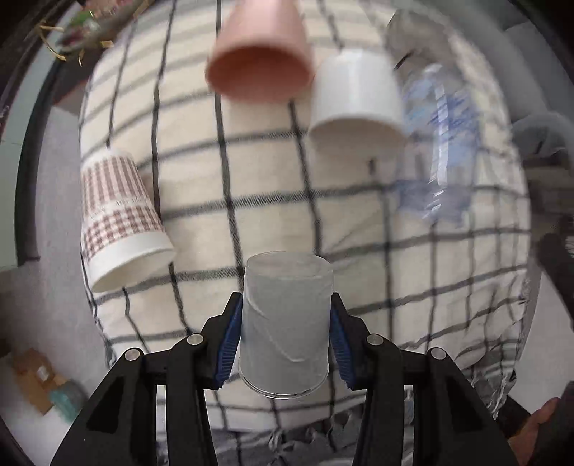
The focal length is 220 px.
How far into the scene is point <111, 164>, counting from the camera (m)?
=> 0.111 metres
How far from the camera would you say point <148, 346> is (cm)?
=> 17.2 centimetres
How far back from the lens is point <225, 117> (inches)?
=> 6.2 inches
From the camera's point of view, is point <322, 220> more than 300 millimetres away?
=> no
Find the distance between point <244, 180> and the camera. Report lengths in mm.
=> 163 millimetres
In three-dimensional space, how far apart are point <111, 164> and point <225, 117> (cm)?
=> 9.9 centimetres
